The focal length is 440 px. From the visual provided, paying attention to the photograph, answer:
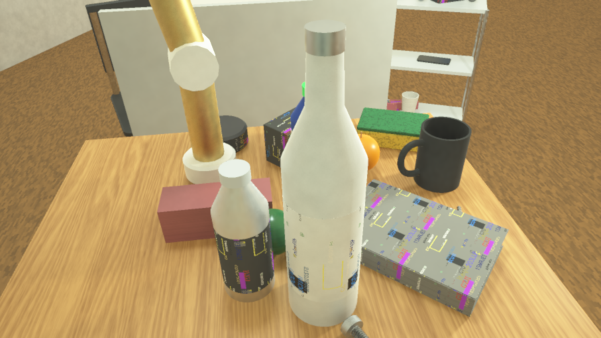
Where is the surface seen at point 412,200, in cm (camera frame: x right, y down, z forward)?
(14.7, 4.2, 57.5)

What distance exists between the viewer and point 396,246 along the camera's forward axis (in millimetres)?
508

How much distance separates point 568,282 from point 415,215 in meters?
1.415

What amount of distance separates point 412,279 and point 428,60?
1.674 m

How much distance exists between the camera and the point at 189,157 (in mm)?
662

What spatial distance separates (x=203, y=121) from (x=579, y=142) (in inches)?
96.53

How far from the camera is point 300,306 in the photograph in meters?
0.451

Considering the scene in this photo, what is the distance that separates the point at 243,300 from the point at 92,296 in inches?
6.84

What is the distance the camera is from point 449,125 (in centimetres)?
63.7

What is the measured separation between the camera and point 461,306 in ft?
1.511

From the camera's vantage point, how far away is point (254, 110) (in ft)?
3.648

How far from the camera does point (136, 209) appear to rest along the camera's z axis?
619 millimetres

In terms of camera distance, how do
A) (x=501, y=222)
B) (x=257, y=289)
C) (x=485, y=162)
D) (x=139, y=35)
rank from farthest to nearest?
1. (x=485, y=162)
2. (x=139, y=35)
3. (x=501, y=222)
4. (x=257, y=289)

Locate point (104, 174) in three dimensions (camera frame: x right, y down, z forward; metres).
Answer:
(-0.310, 0.008, 0.692)

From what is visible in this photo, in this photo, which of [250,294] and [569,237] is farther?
[569,237]

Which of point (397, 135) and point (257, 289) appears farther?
point (397, 135)

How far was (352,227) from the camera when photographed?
1.270ft
